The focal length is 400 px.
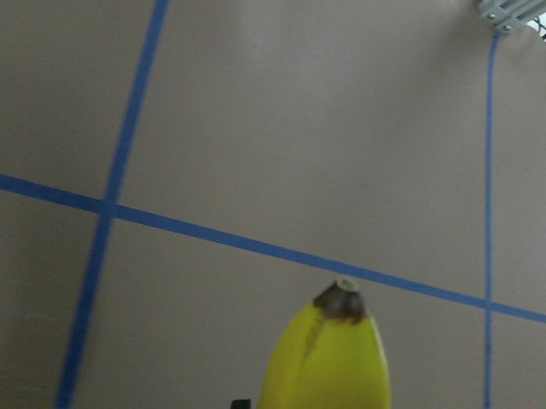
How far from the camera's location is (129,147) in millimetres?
292

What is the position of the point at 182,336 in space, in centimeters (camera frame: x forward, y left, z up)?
(29.6, 6.7, -9.8)

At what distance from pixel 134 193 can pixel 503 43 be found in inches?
22.19

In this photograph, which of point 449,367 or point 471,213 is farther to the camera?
point 471,213

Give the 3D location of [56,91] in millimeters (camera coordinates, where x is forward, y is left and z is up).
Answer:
(272, 149, 79)

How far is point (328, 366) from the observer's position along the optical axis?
11.1cm

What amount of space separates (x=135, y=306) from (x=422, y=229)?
31.1cm

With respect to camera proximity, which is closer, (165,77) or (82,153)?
(82,153)

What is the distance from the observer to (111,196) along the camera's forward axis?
0.926 ft

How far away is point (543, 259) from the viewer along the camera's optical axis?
1.824ft

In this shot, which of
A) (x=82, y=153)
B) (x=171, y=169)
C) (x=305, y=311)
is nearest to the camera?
(x=305, y=311)

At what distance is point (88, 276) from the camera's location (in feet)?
0.88

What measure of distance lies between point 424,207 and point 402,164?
0.184 ft

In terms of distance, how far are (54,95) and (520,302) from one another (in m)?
0.57

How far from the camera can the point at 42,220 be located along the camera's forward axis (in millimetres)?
259

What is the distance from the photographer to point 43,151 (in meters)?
0.26

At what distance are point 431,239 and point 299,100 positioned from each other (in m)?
0.22

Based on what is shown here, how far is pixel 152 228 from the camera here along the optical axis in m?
0.29

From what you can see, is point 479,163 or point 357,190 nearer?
point 357,190

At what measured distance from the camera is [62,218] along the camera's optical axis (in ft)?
0.87

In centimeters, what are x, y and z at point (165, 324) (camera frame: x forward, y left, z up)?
(29.1, 7.9, -8.7)

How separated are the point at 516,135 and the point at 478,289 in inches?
9.31

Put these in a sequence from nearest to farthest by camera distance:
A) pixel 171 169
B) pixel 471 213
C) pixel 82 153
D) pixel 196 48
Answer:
pixel 82 153 < pixel 171 169 < pixel 196 48 < pixel 471 213
